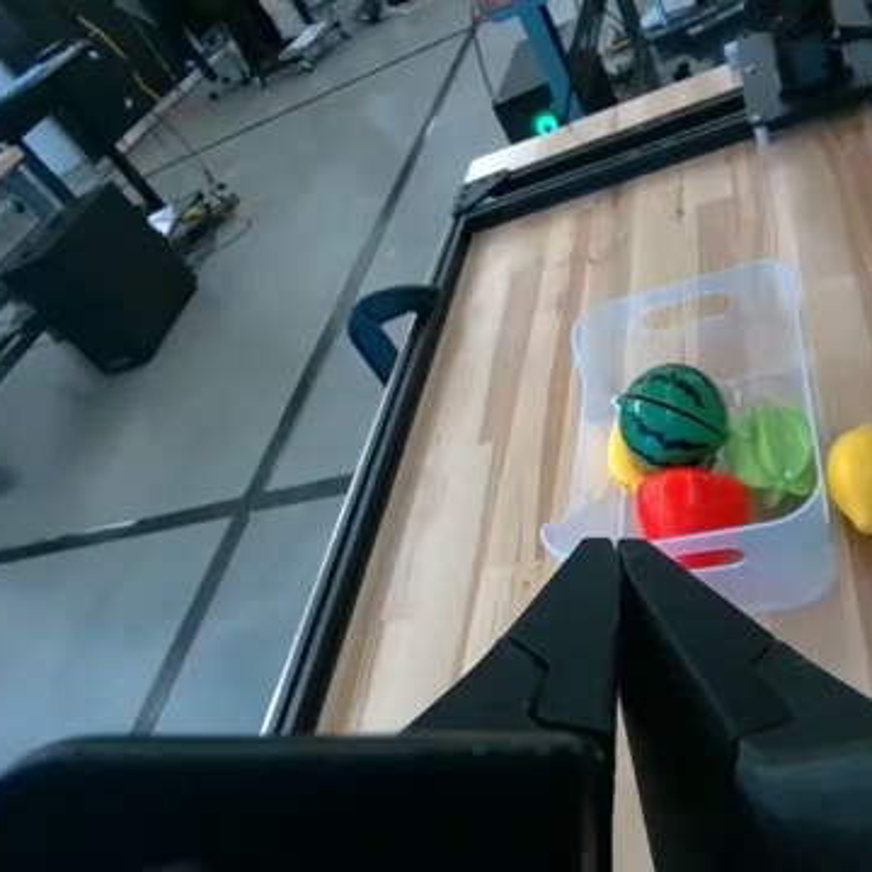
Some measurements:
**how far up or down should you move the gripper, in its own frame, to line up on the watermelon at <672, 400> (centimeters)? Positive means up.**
-7.1

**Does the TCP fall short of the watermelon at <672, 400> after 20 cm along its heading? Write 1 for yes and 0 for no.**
1

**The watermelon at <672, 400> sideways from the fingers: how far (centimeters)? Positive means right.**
+5.2

